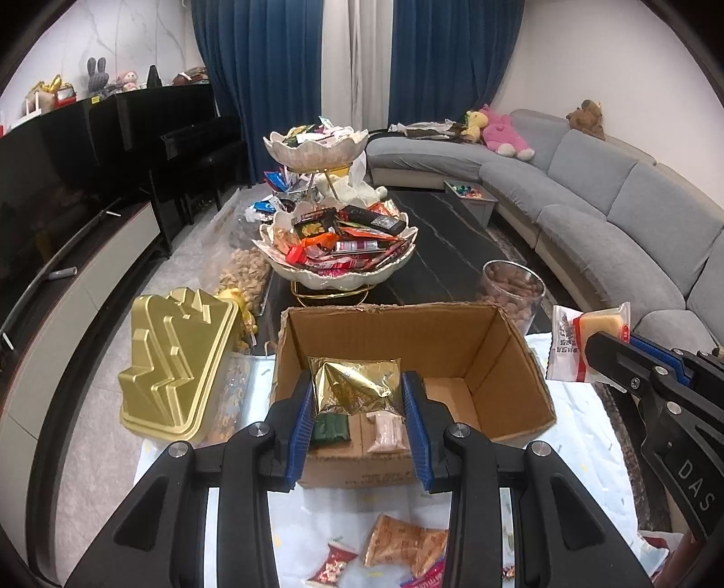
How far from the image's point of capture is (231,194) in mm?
2016

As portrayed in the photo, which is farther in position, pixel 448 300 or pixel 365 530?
pixel 448 300

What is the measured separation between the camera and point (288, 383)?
24.7 cm

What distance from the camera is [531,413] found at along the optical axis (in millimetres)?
212

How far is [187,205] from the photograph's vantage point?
162.0 centimetres

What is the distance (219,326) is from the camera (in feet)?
1.012

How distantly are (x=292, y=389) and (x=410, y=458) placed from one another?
13.2cm

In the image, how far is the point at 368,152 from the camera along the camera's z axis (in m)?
1.651

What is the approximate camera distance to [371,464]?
17.6 cm

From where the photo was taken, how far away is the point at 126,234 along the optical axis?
37.81 inches

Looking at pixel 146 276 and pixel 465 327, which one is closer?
pixel 465 327

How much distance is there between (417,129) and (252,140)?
1415 mm

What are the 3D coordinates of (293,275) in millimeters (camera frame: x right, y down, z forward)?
(-96, -47, 402)

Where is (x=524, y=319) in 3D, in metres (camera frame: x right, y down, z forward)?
(0.224, 0.016, 0.329)

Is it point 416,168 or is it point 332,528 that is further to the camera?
point 416,168

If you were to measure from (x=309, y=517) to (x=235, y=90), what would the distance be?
2729mm

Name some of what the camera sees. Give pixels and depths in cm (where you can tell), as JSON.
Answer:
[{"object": "pinkish packet", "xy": [386, 430]}, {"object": "green packet", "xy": [332, 428], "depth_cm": 30.4}, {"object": "open cardboard box", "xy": [502, 353], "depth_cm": 27.5}, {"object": "gold-lidded candy jar", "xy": [177, 371], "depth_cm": 23.7}, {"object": "gold foil snack packet", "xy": [353, 385], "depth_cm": 10.7}]

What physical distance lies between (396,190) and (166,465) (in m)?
1.908
